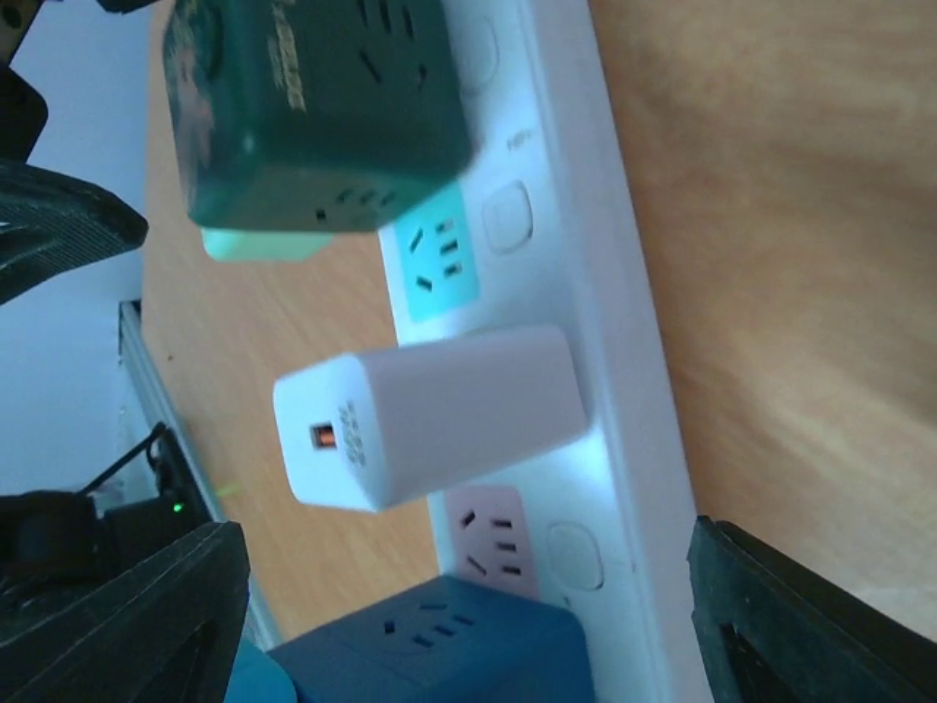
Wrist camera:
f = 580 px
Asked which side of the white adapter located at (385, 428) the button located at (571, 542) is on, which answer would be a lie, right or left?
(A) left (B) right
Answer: A
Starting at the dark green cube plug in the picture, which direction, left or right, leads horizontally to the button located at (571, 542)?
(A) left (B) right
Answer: B
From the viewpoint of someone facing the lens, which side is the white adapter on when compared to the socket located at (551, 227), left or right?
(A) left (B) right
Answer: B
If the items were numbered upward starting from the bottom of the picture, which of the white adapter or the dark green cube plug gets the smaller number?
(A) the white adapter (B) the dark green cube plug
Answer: A
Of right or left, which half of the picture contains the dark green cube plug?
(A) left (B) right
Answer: A
